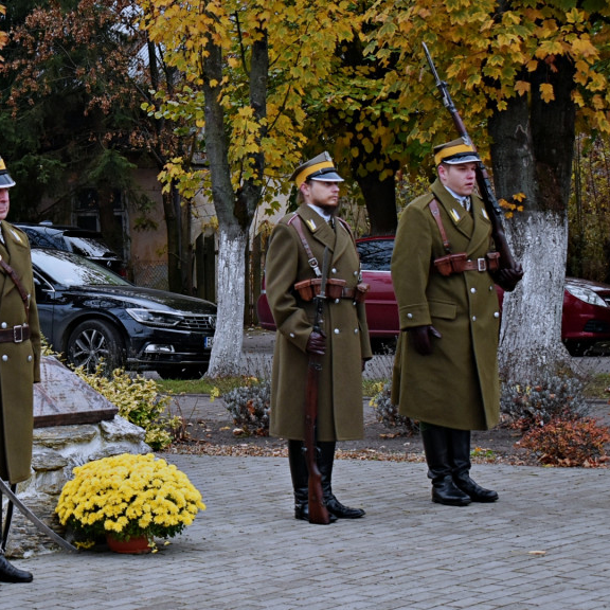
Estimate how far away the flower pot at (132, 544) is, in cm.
694.9
